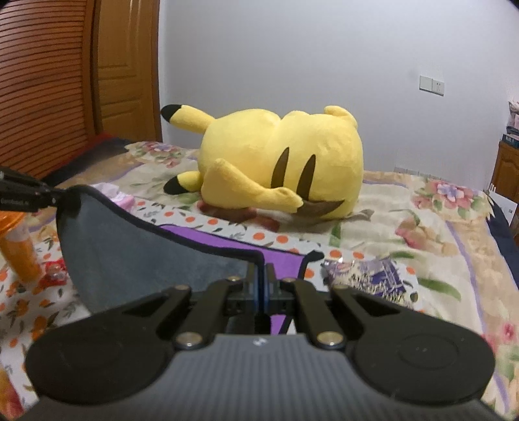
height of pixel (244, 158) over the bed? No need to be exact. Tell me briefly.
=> It's 12 cm up.
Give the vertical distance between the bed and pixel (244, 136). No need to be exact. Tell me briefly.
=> It's 16 cm up.
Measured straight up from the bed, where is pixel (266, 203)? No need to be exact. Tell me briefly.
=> It's 5 cm up.
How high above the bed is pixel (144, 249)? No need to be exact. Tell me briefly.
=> Its height is 15 cm.
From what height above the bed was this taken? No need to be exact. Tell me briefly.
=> The camera is at 26 cm.
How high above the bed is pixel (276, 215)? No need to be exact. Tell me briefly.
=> It's 0 cm up.
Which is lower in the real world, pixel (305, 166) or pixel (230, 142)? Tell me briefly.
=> It's pixel (305, 166).
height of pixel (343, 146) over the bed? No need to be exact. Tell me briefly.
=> Its height is 16 cm.
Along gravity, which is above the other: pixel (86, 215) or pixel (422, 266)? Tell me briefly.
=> It's pixel (86, 215).
